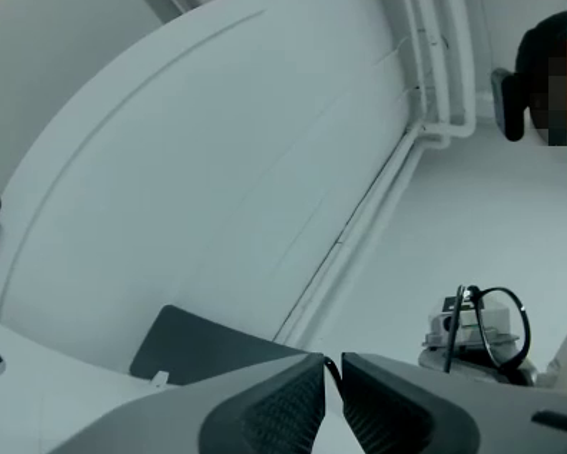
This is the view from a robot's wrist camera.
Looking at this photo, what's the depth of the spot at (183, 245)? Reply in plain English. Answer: Around 0.639 m.
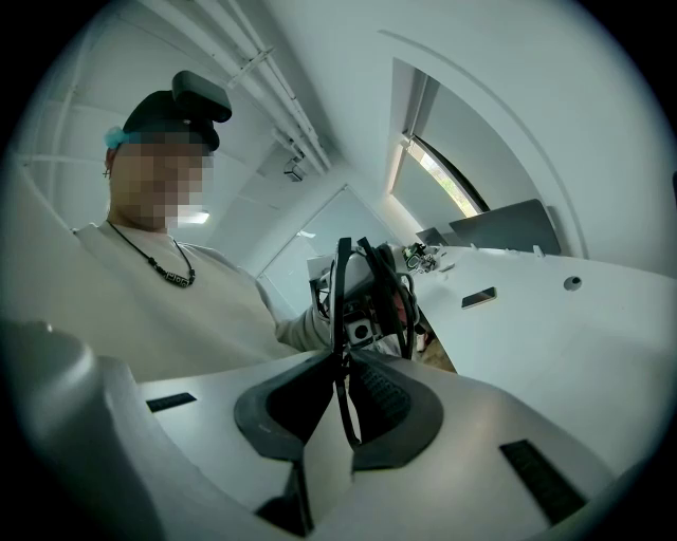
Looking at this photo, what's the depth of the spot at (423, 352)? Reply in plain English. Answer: Around 1.573 m.
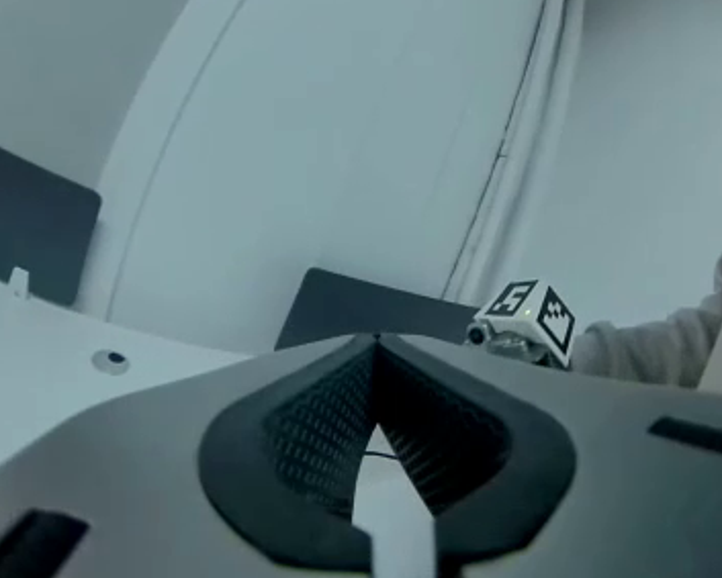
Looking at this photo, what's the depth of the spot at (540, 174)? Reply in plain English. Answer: Around 1.026 m.
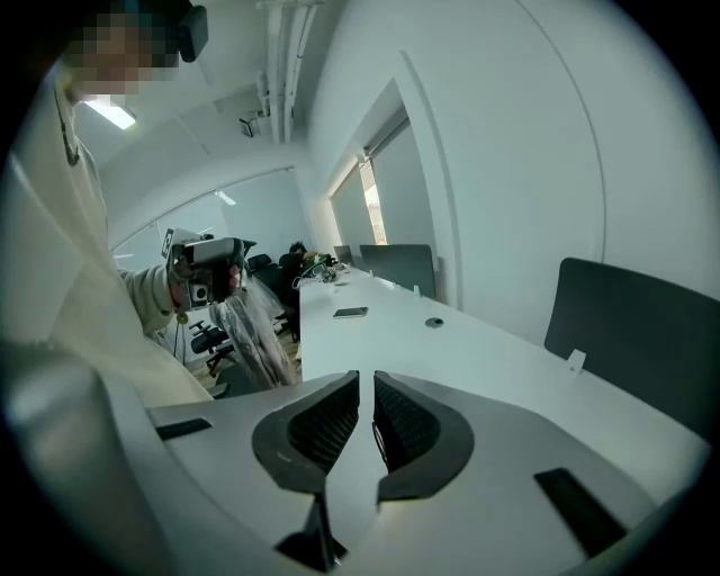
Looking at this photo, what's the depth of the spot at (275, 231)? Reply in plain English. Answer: Around 2.198 m.
